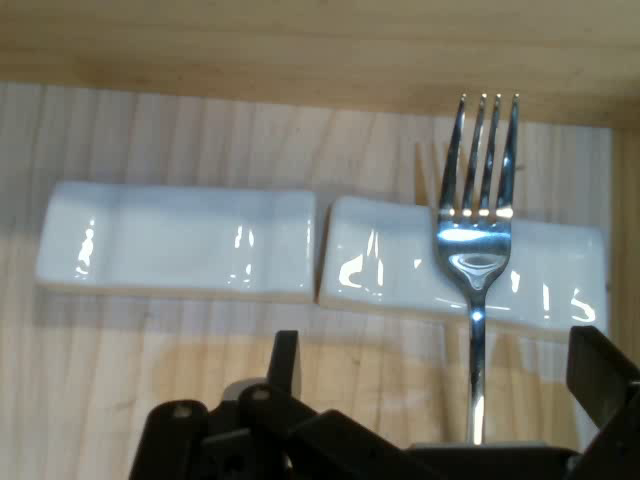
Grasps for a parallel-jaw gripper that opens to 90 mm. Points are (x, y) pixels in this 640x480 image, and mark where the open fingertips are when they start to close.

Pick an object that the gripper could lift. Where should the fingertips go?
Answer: [[412, 175], [539, 207]]

